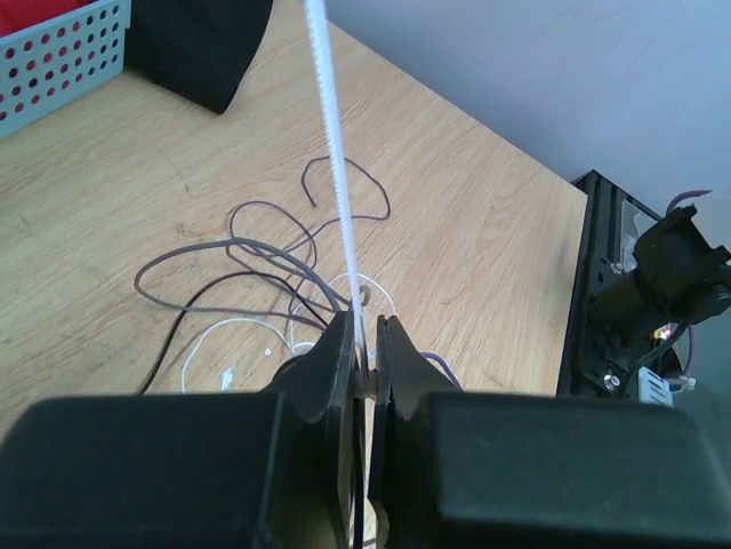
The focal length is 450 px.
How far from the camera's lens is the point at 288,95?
0.511 m

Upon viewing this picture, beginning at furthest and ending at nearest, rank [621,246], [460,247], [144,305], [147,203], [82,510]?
[621,246], [460,247], [147,203], [144,305], [82,510]

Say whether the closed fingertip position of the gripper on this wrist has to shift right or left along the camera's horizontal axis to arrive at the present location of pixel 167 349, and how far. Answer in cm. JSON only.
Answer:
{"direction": "left", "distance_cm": 12.7}

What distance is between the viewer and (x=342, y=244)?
0.415 metres

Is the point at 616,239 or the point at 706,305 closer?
the point at 706,305

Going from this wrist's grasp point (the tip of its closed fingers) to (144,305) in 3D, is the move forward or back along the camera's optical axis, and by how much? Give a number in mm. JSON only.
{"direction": "forward", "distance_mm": 160}

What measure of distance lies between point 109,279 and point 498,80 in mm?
611

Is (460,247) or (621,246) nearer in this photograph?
(460,247)

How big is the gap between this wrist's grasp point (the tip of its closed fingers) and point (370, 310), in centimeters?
23.5

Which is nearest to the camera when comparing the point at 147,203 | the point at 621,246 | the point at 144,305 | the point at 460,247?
the point at 144,305

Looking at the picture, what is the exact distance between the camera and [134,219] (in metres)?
0.346

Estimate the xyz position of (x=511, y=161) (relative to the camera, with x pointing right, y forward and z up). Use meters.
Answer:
(0.204, 0.628, 0.160)

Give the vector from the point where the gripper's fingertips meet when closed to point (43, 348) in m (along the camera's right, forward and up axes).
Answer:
(-0.191, 0.121, -0.026)

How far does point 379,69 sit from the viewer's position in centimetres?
62.8

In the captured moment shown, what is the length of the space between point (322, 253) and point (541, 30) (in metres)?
0.480

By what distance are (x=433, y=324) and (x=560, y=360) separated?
0.470 feet

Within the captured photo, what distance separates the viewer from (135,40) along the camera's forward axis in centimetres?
41.3

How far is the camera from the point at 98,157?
36.4cm

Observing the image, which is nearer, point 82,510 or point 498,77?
point 82,510

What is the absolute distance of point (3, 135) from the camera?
1.100 ft

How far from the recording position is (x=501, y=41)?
64.5 cm

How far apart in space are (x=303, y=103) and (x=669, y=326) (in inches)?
18.96

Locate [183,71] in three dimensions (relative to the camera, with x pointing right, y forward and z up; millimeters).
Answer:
(-177, 429, 198)

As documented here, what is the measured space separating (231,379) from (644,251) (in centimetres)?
39.2

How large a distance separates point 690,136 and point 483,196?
0.339 metres

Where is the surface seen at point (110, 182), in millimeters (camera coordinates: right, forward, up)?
(-205, 356, 75)

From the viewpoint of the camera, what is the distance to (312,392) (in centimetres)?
8.2
